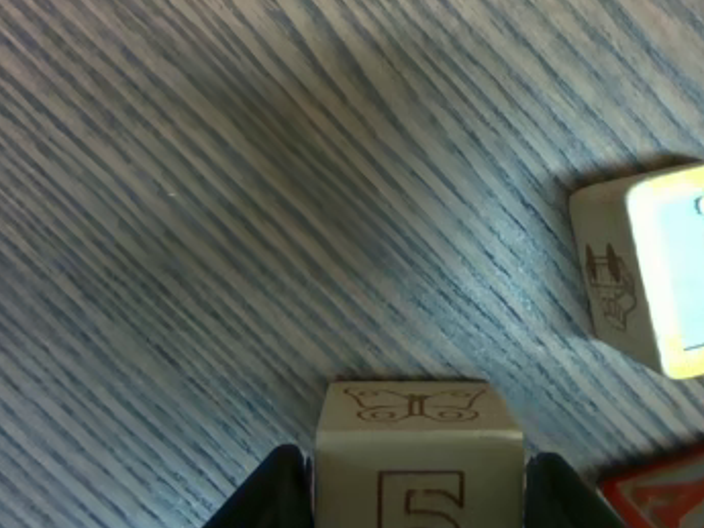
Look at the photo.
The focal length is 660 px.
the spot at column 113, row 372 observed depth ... 12.6 cm
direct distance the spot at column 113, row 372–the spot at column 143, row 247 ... 2.3 cm
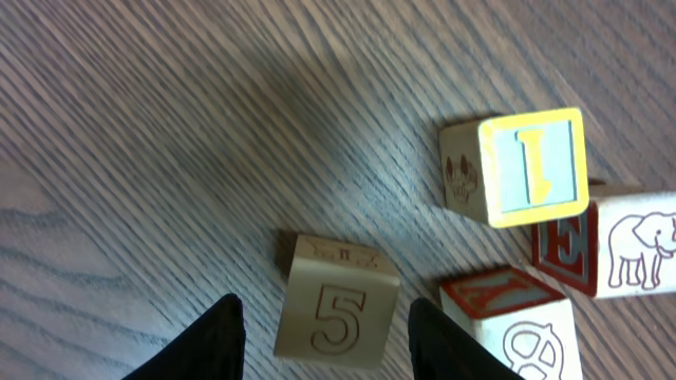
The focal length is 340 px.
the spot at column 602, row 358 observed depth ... 13.2 cm
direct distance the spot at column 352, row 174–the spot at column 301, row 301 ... 4.8 cm
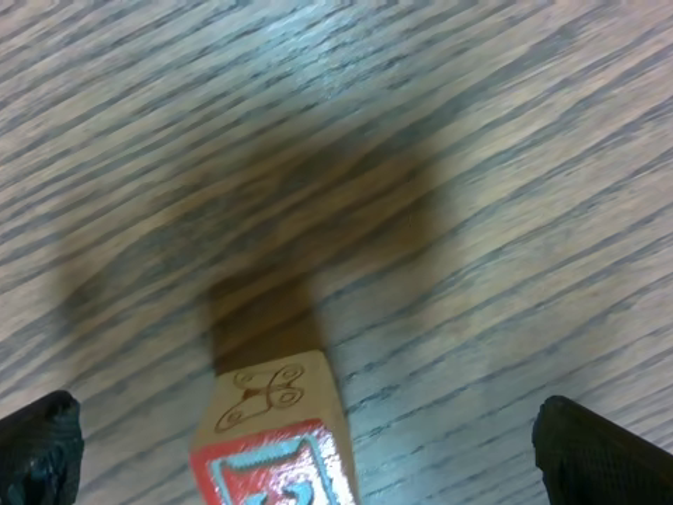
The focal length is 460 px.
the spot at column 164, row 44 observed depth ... 10.0 cm
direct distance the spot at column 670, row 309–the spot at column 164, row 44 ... 14.2 cm
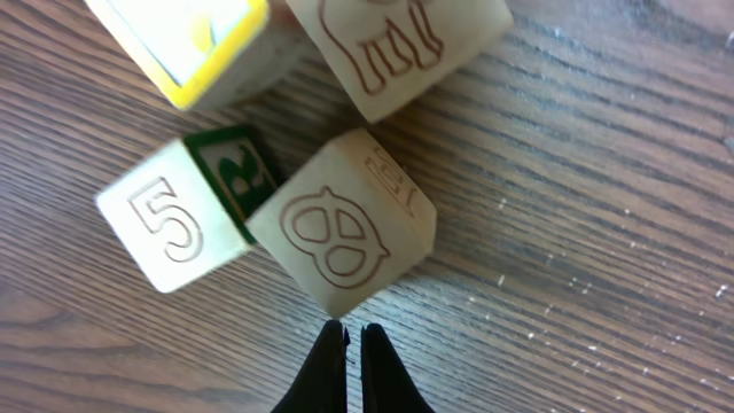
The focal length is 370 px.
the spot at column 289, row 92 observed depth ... 10.1 cm
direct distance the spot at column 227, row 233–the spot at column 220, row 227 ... 0.2 cm
